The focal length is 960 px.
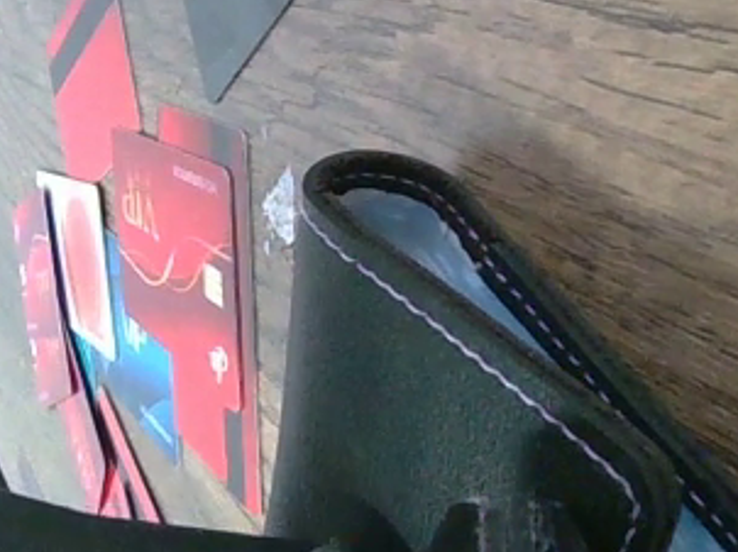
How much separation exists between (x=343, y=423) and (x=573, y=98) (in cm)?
5.0

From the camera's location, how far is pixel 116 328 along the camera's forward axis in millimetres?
298

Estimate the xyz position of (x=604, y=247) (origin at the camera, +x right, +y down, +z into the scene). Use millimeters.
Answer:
(27, -3, 105)

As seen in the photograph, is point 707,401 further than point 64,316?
No

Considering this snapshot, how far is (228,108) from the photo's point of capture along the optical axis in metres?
0.197

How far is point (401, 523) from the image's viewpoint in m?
0.117

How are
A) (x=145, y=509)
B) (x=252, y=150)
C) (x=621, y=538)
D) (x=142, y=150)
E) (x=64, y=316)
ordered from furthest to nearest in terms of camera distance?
(x=64, y=316), (x=145, y=509), (x=142, y=150), (x=252, y=150), (x=621, y=538)

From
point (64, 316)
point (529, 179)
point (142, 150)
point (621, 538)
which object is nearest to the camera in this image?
point (621, 538)

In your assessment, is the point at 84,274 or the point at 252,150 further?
the point at 84,274

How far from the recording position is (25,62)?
0.364 m

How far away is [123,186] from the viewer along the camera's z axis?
0.884 feet

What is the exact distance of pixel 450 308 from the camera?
103 millimetres

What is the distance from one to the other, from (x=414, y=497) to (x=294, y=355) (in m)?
0.028

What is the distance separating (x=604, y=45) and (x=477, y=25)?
0.92 inches

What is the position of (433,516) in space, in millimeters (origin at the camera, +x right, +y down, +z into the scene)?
(8, 28, 111)

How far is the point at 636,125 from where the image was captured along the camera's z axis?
0.320ft

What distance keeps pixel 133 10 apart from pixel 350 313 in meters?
0.155

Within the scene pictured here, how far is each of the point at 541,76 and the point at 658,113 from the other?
0.019 m

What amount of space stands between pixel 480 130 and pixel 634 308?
33 millimetres

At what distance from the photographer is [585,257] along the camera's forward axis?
10.9cm

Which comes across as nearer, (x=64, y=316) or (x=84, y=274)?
(x=84, y=274)

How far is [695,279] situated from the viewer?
94 mm

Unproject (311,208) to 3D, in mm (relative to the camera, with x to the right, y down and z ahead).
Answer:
(-7, -8, 119)
